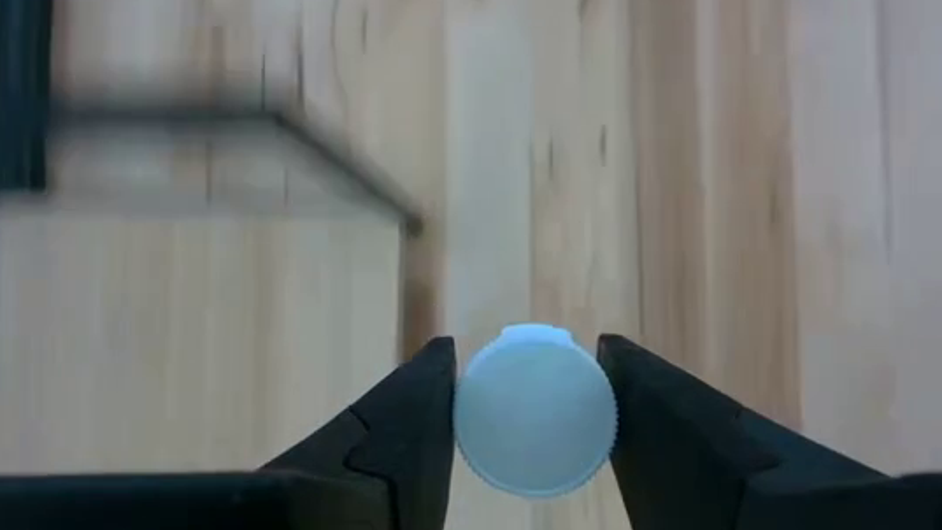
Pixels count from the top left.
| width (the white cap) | 26mm |
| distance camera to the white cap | 91mm |
